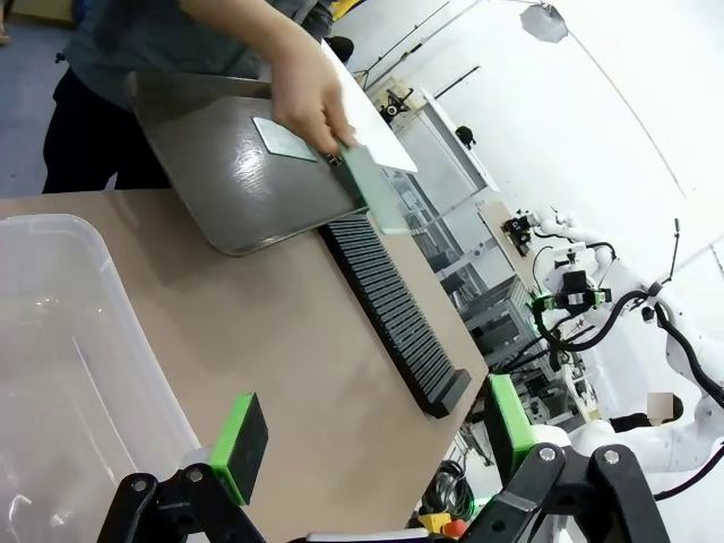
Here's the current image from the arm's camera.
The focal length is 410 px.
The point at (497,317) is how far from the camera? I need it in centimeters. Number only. 253.3
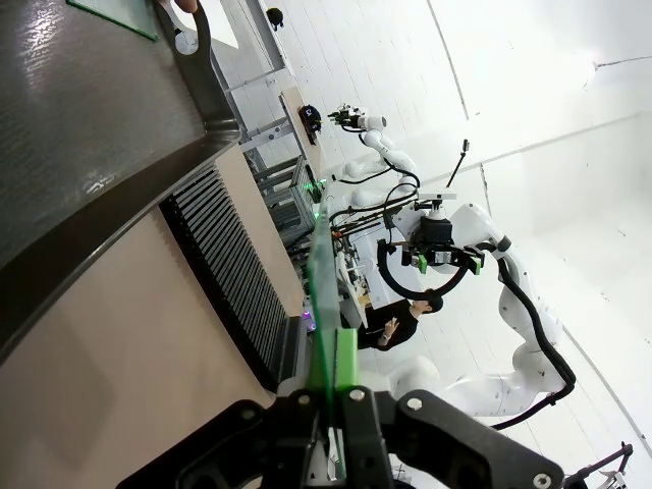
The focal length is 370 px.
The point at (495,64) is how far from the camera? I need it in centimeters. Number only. 342.6
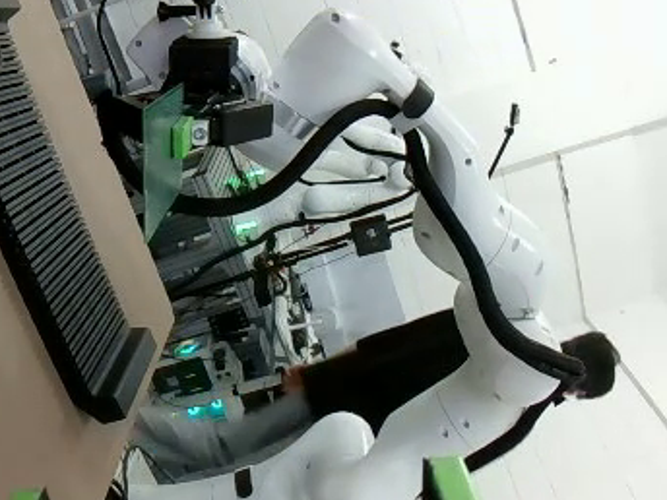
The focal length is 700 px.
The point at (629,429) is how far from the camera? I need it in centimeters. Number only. 372.7
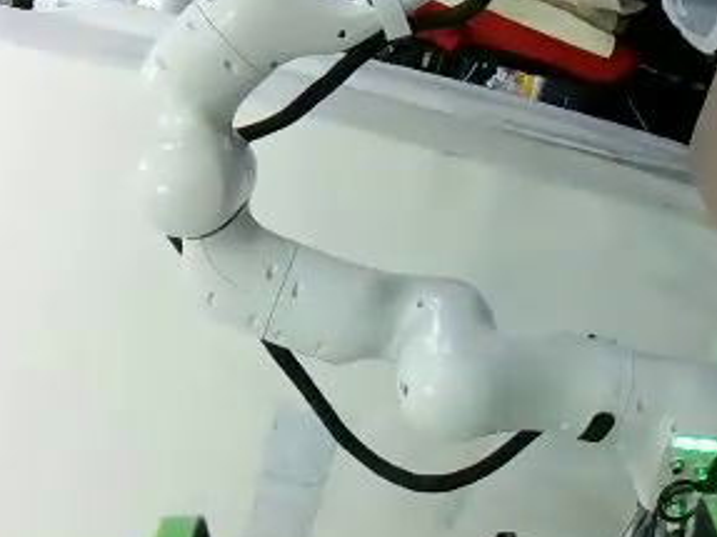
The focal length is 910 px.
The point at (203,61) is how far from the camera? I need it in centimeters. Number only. 84.4
